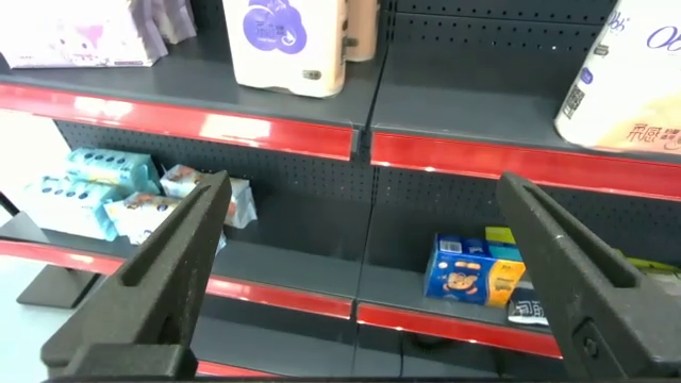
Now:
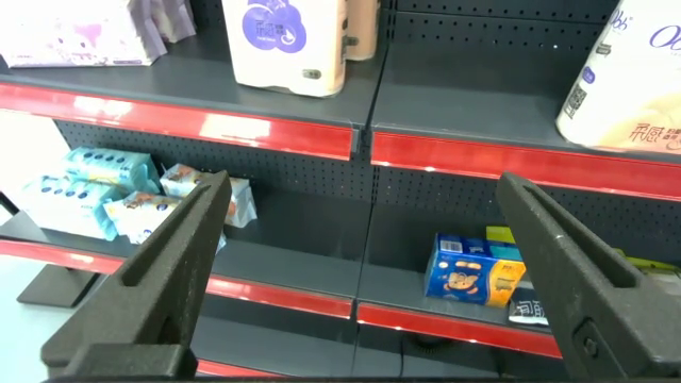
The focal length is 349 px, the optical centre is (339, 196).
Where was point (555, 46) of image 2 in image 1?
[554, 47]
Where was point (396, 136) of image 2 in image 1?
[395, 136]
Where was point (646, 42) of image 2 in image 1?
[643, 43]
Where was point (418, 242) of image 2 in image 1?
[418, 242]
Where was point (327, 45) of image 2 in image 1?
[327, 46]
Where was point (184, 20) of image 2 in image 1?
[185, 22]
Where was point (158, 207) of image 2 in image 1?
[158, 208]
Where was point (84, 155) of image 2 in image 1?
[85, 156]
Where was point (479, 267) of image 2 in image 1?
[478, 267]
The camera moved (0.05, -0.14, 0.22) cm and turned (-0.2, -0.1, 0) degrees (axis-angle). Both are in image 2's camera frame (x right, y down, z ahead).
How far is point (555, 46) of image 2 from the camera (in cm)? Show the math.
Match in image 1: (554, 47)
Lens distortion: small
With the camera's turn undone = (554, 47) rotated by (0.2, 0.1, 0) degrees = (555, 45)
Parallax in y = 45 − 46 = -1 px, too small to triangulate
Depth by eye ≈ 56.7 cm
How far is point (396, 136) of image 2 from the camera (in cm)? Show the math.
Match in image 1: (395, 136)
Lens distortion: small
With the camera's turn undone = (395, 136) rotated by (0.2, 0.1, 0) degrees = (396, 135)
Parallax in y = 135 − 136 = -1 px, too small to triangulate
Depth by eye ≈ 40.6 cm
